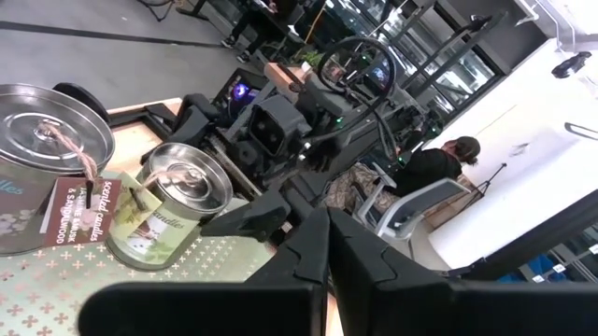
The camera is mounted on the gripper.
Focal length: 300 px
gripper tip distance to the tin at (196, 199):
17 cm
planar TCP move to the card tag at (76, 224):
Left by 17 cm, then down by 5 cm
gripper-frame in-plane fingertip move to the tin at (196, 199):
Left by 10 cm, then down by 5 cm
